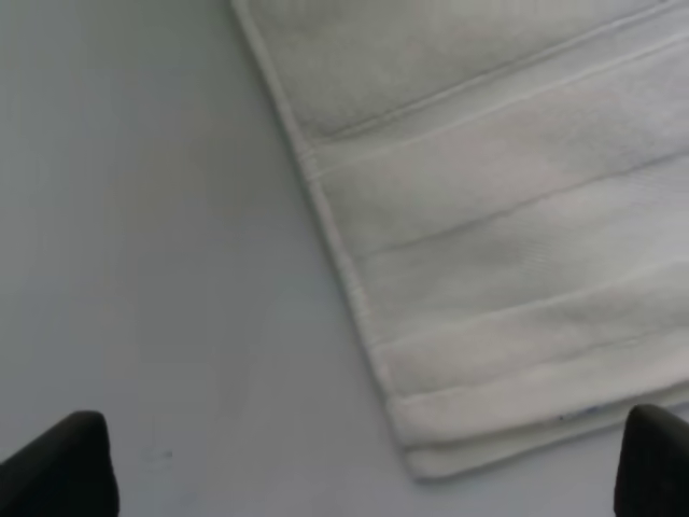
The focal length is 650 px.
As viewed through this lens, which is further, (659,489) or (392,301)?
(392,301)

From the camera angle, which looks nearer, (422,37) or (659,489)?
(659,489)

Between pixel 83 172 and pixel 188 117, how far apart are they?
0.135 ft

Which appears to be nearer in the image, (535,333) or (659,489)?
(659,489)

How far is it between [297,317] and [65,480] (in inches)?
4.83

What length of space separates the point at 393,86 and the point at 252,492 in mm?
146

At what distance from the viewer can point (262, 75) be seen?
20.4cm

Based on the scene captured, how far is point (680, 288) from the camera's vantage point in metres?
0.196

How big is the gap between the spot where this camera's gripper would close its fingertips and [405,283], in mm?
92

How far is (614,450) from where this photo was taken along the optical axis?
8.33 inches

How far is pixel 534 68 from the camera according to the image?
7.53 inches

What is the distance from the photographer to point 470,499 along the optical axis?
22.1 cm

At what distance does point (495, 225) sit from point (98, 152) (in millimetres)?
131

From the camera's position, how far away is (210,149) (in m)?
0.210

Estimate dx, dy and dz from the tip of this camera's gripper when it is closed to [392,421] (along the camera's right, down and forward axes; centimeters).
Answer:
(1.2, 2.2, 9.5)

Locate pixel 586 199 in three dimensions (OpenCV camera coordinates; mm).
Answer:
(73, -19, 195)

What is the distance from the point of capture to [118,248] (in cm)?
22.1

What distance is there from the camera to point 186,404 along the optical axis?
228mm

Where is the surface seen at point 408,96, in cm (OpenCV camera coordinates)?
(2.0, -5.1, 19.7)

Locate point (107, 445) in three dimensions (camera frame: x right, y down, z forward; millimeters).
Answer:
(-41, 32, 115)

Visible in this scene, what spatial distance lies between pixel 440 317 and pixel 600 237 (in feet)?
0.175

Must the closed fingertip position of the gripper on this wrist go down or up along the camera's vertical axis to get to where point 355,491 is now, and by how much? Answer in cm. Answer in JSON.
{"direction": "down", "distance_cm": 4.8}

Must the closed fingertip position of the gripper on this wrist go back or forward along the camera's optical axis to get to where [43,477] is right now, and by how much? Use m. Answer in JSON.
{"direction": "back", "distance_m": 0.027}

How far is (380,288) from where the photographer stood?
209mm

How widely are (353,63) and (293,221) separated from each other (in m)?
0.053
